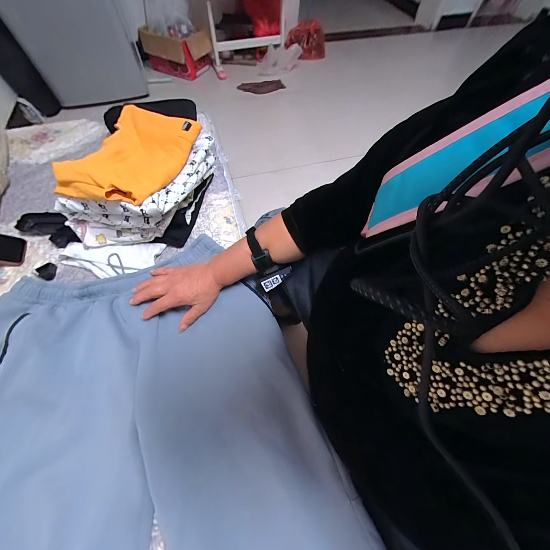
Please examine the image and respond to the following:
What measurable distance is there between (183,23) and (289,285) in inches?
55.01

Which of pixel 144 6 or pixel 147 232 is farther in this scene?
pixel 144 6

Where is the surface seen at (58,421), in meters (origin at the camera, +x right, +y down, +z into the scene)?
(-0.332, 0.225, 0.365)

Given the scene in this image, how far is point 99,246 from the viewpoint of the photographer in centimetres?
50.9

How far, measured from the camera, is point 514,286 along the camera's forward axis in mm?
141

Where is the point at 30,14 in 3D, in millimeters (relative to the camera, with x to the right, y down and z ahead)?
(-1049, -1116, 1019)

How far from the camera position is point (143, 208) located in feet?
1.423

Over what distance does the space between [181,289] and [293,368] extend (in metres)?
0.248

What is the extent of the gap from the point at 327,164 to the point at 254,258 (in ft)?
3.712

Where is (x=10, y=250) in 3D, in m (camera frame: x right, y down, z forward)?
(-0.571, -0.054, 0.514)

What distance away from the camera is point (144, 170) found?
48.9 centimetres

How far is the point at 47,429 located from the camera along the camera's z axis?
360 mm

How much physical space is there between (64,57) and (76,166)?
51.27 inches

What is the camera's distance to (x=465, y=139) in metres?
0.180

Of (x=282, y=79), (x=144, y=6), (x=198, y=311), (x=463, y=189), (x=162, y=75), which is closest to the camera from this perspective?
(x=463, y=189)

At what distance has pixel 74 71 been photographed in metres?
1.216

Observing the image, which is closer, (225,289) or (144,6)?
(225,289)

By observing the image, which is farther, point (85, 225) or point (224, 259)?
point (85, 225)

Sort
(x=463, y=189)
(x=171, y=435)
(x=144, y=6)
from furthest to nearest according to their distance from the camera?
(x=144, y=6) > (x=171, y=435) > (x=463, y=189)

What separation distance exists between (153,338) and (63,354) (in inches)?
5.57

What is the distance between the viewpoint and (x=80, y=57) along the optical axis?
1.173 meters

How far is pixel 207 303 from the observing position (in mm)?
445

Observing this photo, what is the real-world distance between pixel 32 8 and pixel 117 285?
57.74 inches
